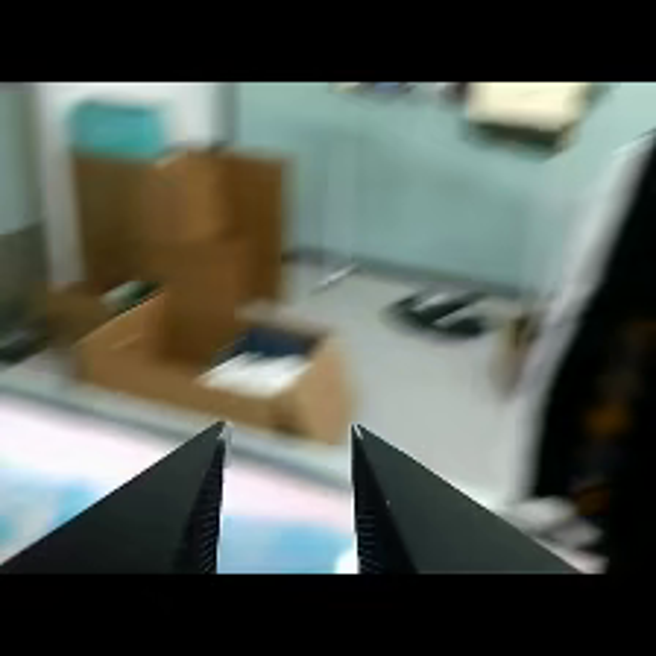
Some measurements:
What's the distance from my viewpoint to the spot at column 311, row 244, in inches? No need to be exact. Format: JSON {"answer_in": 104}
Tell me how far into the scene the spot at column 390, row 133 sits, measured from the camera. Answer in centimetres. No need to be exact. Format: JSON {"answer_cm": 244}
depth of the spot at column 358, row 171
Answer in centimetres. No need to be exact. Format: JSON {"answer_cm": 251}
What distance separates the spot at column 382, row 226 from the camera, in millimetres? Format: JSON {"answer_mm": 2550}
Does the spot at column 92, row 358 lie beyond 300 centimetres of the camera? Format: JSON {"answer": false}
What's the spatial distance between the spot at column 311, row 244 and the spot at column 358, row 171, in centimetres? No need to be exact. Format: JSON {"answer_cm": 33}
